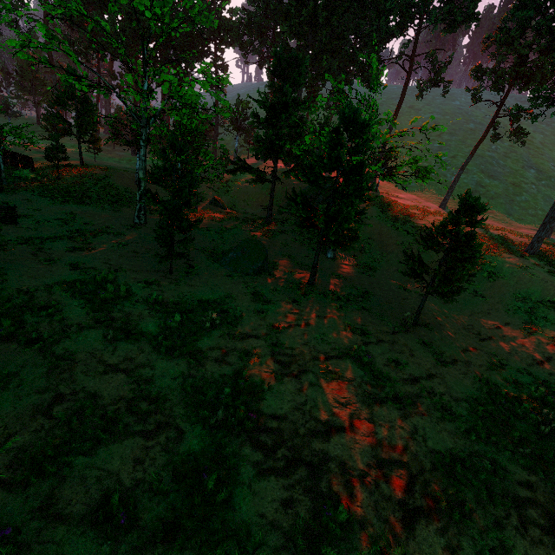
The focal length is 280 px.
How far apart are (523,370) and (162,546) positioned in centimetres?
1337

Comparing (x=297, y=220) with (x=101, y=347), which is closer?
(x=101, y=347)

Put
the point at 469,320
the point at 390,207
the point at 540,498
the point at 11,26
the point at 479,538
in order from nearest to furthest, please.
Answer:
the point at 479,538 < the point at 540,498 < the point at 469,320 < the point at 390,207 < the point at 11,26

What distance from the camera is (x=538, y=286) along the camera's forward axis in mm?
16469

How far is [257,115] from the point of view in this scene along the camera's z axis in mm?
24703

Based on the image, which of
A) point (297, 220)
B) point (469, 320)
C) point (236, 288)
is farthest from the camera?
point (297, 220)

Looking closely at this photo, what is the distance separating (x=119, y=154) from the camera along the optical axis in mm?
46938

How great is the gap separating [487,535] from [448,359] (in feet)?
21.8

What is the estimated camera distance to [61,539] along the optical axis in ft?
14.0

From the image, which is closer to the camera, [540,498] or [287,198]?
[540,498]

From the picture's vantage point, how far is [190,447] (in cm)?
597

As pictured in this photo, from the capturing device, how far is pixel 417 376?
379 inches

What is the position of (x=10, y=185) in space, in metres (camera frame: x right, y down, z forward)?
(-18.89, -6.54, 19.66)

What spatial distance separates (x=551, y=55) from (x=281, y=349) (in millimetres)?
35796

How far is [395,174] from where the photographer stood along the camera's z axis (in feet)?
58.1

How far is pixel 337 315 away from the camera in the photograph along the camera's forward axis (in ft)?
42.0

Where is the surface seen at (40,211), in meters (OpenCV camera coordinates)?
(-14.64, -4.09, 17.12)

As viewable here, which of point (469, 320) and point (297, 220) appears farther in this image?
point (297, 220)

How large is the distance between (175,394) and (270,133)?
64.4ft

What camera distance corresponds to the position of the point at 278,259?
18.4m

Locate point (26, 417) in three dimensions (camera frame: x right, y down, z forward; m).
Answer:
(-5.31, 2.96, 5.87)

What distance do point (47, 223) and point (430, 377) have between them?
68.3ft

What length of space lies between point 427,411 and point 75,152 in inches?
2162
